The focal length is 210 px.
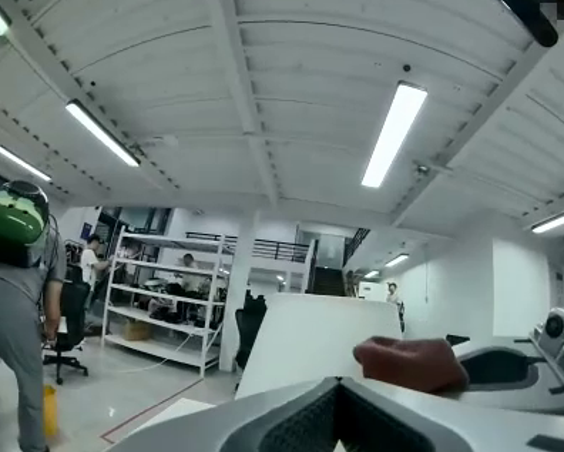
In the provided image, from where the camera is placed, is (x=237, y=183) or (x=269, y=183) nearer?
(x=269, y=183)

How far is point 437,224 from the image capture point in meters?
3.085

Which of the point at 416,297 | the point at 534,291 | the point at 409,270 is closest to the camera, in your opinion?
the point at 534,291

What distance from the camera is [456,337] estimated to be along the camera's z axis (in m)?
2.211

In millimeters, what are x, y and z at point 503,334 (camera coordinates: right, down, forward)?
(2780, 1259, 1576)

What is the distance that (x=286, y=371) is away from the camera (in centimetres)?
15.0

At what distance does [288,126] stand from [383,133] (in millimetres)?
1071

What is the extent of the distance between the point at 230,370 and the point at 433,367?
3.410m

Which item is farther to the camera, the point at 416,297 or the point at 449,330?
the point at 416,297

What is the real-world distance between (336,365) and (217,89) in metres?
2.422

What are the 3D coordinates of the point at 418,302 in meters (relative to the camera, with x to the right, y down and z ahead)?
(2.808, 1.536, 3.674)

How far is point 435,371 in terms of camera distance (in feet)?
0.288

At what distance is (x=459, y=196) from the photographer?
7.647 ft

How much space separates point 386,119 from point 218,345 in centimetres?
385.6

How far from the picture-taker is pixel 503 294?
5.832ft

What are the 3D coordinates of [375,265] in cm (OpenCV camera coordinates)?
(217.2, 89.3, 465.6)

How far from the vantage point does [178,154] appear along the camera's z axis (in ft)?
10.067

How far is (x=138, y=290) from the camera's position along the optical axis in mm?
3007

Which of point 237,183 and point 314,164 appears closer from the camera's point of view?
point 314,164

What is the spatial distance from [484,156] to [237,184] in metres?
3.392

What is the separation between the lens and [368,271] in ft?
15.840

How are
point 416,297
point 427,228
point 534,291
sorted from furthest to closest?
point 416,297, point 427,228, point 534,291

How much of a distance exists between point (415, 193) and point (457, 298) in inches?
73.36
